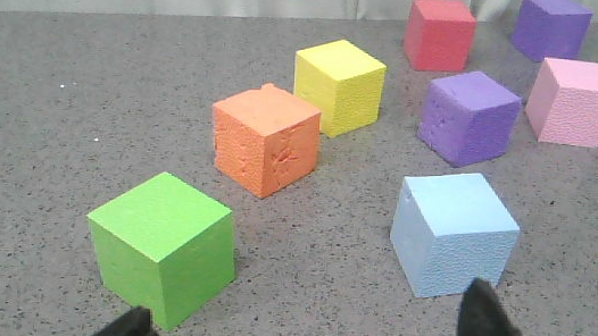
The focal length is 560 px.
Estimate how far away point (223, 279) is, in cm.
37.0
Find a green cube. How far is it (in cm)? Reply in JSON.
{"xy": [162, 235], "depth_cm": 32.0}
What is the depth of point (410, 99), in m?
0.60
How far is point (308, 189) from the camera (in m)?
0.47
